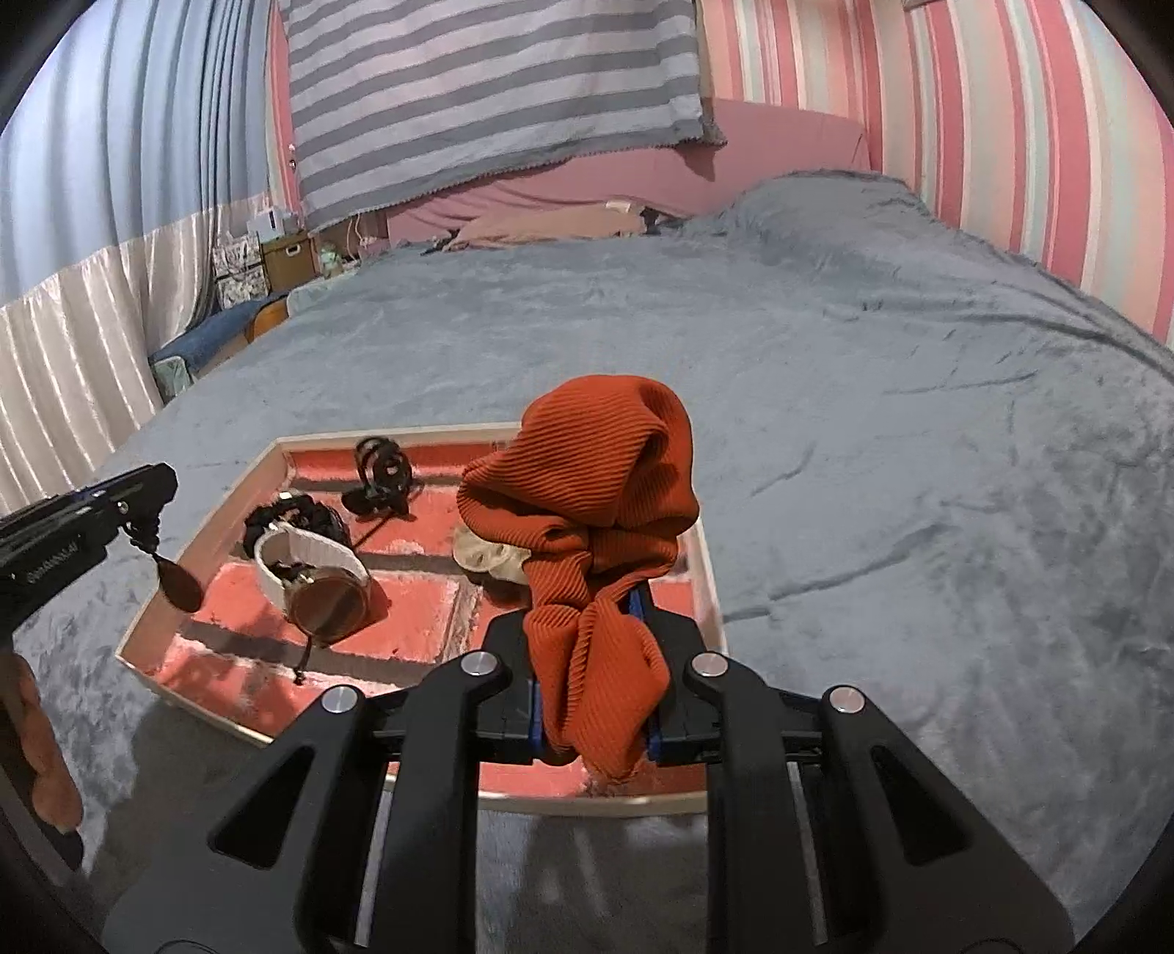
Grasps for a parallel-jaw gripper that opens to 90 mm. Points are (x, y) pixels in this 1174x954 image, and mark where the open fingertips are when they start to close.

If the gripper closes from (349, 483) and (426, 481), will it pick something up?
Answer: Yes

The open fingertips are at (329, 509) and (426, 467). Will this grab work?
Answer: Yes

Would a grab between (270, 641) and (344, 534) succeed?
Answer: Yes

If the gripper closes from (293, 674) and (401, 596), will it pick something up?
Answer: No

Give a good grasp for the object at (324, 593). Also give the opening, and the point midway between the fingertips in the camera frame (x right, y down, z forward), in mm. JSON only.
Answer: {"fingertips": [[261, 619], [370, 546]], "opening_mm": 82, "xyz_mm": [-154, 66, 218]}

